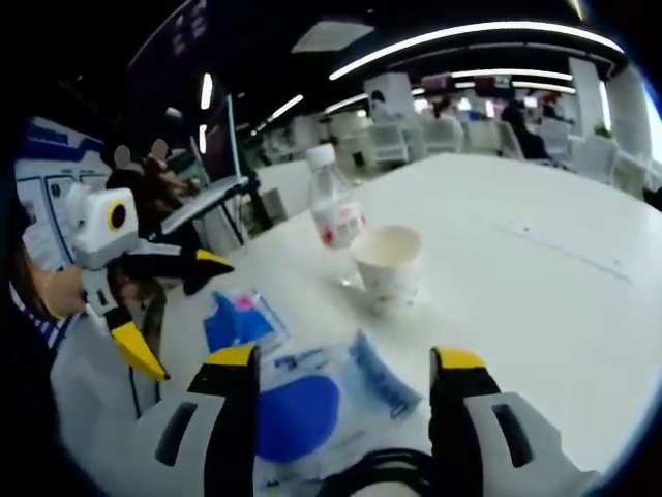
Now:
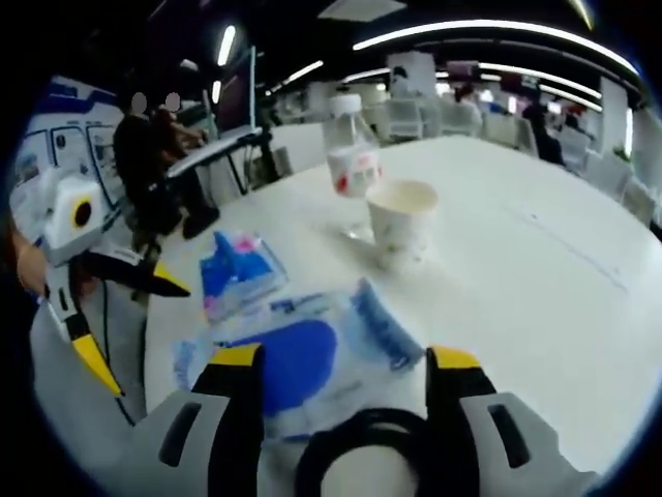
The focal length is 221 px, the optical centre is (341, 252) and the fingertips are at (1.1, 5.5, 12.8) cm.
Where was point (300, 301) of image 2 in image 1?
[302, 357]
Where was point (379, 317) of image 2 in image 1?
[376, 368]
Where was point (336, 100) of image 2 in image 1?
[312, 153]
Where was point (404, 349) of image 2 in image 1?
[402, 397]
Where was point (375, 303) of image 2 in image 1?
[372, 356]
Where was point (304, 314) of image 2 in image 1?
[307, 369]
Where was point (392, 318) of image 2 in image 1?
[388, 369]
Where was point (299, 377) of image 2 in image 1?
[307, 429]
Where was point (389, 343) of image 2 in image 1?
[388, 392]
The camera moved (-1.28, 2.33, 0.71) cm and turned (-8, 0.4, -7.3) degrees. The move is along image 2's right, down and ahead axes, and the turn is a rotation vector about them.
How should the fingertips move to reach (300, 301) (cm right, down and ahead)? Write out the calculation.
In image 1: (302, 357)
Lens distortion: too large to triangulate
Estimated depth ~ 20.8 cm
Right of the camera ~ -4.0 cm
Down from the camera ~ 4.8 cm
Offset = (right, down, depth) - fingertips = (-4.0, 4.8, 20.8) - (1.1, 5.5, 12.8) = (-5.1, -0.7, 8.0) cm
If I closed now, would that point be between the fingertips? no
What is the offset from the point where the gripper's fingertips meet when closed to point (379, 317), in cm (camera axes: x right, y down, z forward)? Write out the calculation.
In image 1: (376, 368)
Lens distortion: significant, but it mostly cancels in the depth
With the camera's turn undone = (376, 368) rotated by (8, -0.4, 7.3) degrees = (360, 334)
Parallax in x = 360 - 379 = -19 px
Pixels from centre = 360 - 341 = 19 px
Depth = (focal length * move right - pixels from centre * move ahead) / parallax = (221 * (-1.28) - 19 * 0.71) / (-19) = (-282.88 - 13.49) / (-19) = -296.37 / (-19) = 15.6 cm
Right of the camera ~ 2.8 cm
Down from the camera ~ 4.8 cm
Offset = (right, down, depth) - fingertips = (2.8, 4.8, 15.6) - (1.1, 5.5, 12.8) = (1.7, -0.7, 2.8) cm
If I closed now, would that point be between the fingertips? no
